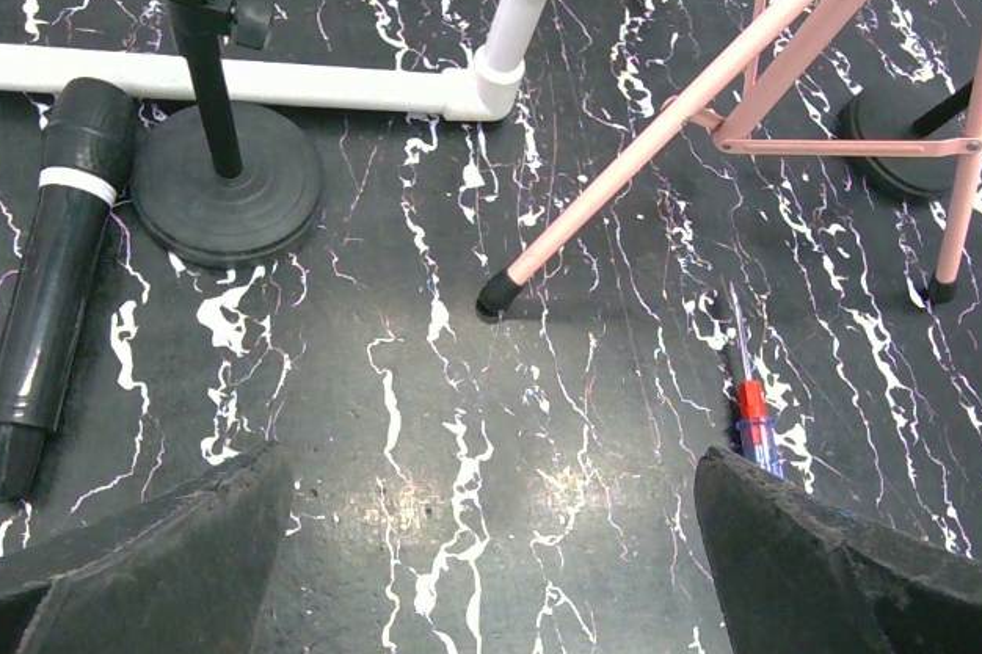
1. Nudging the black microphone so it sits nearer the image's vertical centre line means moving it which way, right or left?
right
2. In a 1x2 grid whose cells are indexed by decreasing x, which cell contains the black microphone, column 1 or column 0?
column 1
